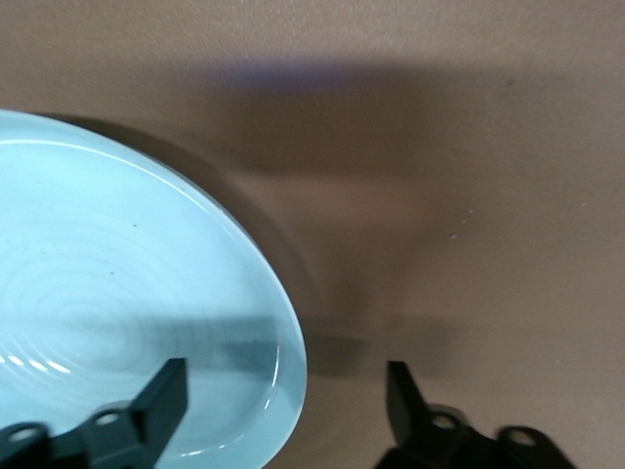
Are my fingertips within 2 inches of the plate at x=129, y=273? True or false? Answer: False
